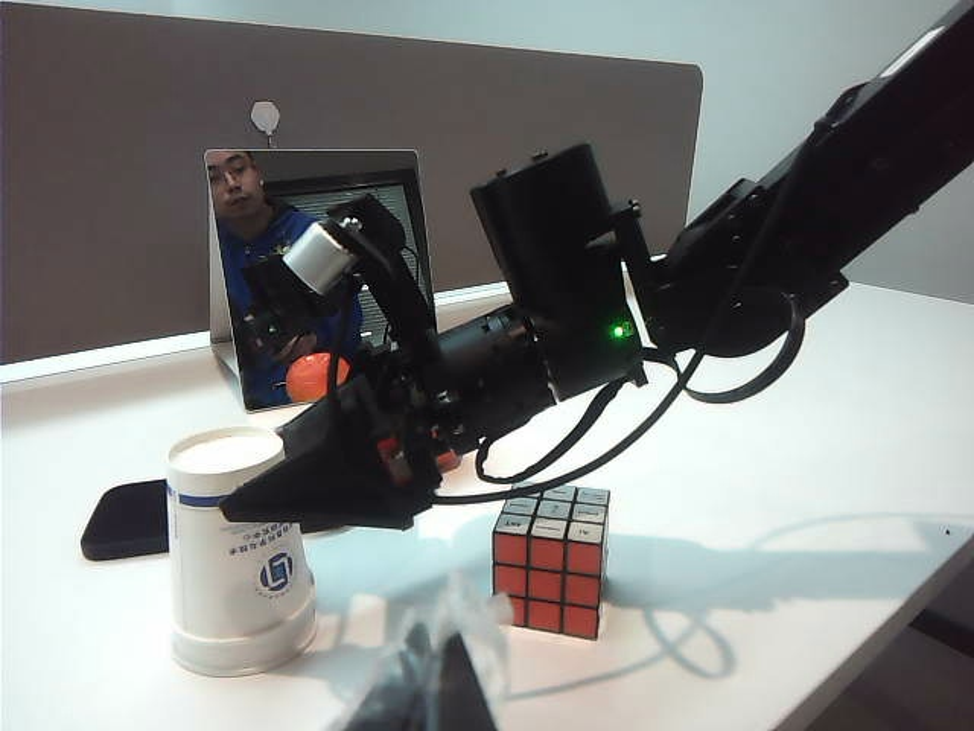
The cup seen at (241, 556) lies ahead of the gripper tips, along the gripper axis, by 18 centimeters.
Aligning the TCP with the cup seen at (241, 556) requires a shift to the left.
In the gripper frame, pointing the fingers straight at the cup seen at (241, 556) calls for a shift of 11 centimeters to the left and 16 centimeters down.
